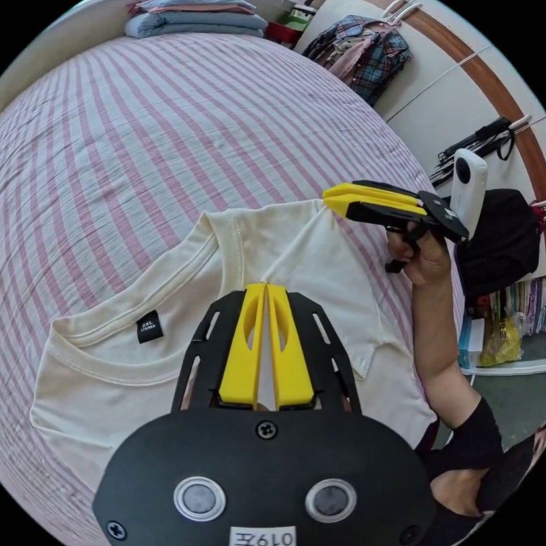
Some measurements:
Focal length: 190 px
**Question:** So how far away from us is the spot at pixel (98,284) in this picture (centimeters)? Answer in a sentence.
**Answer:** The spot at pixel (98,284) lies at roughly 18.1 centimeters from the camera.

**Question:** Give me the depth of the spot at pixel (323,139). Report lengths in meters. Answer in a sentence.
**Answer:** The camera sees the spot at pixel (323,139) at a depth of 0.424 meters.

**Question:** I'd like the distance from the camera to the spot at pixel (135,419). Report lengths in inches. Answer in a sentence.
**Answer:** Relative to the camera, the spot at pixel (135,419) sits at a depth of 6.1 inches.

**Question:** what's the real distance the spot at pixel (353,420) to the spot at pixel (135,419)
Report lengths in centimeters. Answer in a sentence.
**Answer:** The estimated distance from the spot at pixel (135,419) to the spot at pixel (353,420) is 28.0 centimeters.

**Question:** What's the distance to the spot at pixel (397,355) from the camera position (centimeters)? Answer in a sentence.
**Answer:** From the viewpoint of this photo, the spot at pixel (397,355) is 35.8 centimeters away.

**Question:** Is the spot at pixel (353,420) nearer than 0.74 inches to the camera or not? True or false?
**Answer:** false

